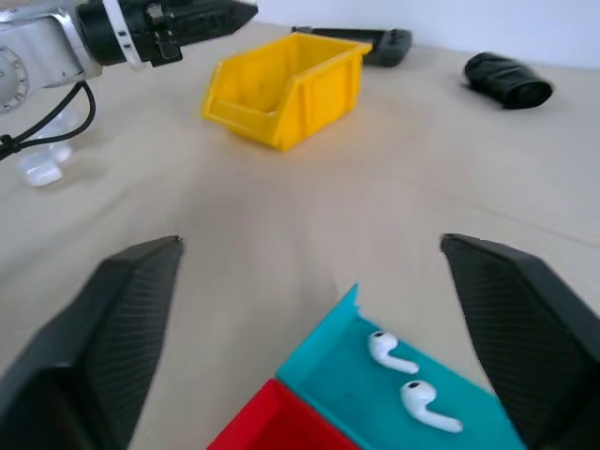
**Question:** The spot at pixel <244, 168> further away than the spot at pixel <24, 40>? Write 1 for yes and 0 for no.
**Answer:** 1

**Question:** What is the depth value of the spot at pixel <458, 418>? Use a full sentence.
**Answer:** The camera is separated from the spot at pixel <458, 418> by 0.190 m.

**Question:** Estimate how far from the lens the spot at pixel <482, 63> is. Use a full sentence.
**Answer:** The distance from the camera to the spot at pixel <482, 63> is 0.492 m.

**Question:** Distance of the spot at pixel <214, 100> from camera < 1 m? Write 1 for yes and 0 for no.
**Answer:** 1

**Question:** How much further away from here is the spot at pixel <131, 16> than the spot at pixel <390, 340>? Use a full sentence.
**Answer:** The spot at pixel <131, 16> is farther from the camera than the spot at pixel <390, 340> by 0.084 m.

